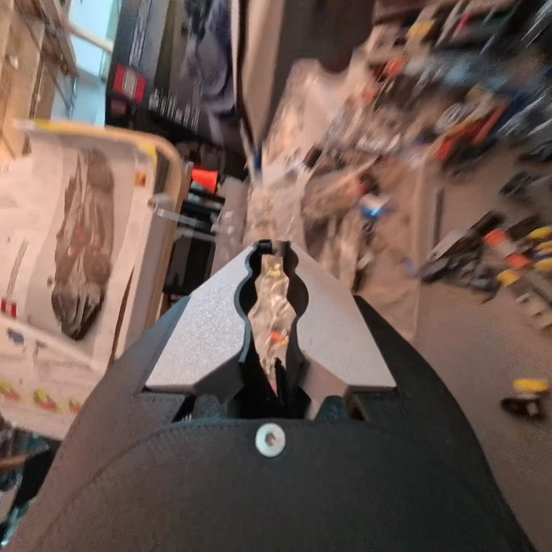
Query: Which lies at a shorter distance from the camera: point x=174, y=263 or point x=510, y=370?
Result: point x=510, y=370
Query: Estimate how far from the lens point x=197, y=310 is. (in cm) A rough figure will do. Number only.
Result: 9
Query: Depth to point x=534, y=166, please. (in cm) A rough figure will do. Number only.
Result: 14
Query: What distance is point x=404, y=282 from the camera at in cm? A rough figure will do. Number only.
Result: 19
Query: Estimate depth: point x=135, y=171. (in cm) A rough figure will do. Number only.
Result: 27
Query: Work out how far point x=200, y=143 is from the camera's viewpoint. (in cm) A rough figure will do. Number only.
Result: 44
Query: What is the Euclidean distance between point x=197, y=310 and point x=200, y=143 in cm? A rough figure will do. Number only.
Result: 45
